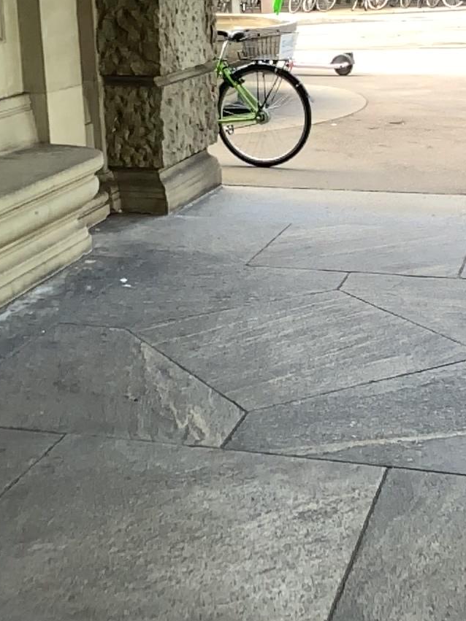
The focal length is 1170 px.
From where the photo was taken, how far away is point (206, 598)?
2.68 m

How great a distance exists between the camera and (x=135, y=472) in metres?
3.31

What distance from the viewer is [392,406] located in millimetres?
3706

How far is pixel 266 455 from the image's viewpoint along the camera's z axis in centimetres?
339

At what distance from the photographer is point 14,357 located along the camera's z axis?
4.20 metres

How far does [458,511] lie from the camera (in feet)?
10.0
